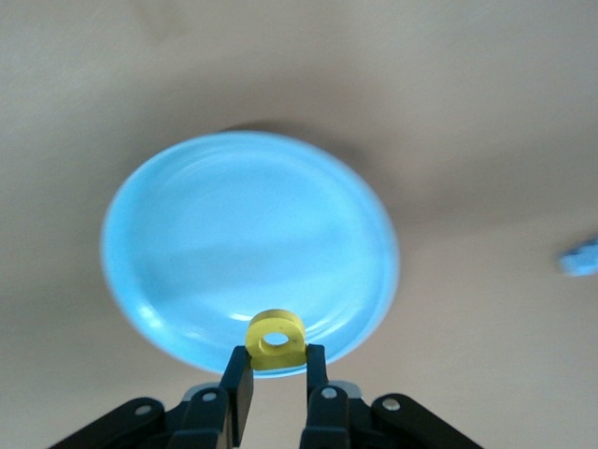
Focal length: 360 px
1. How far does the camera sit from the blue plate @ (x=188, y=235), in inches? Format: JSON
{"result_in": 10}
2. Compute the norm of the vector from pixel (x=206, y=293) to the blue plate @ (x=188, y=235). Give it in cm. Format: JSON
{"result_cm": 5}
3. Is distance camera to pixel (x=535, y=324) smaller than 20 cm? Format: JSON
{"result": false}
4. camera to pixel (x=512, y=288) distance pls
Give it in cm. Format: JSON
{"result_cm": 28}
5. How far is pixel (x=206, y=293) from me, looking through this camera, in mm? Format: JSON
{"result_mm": 278}
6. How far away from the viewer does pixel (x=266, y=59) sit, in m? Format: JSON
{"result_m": 0.21}
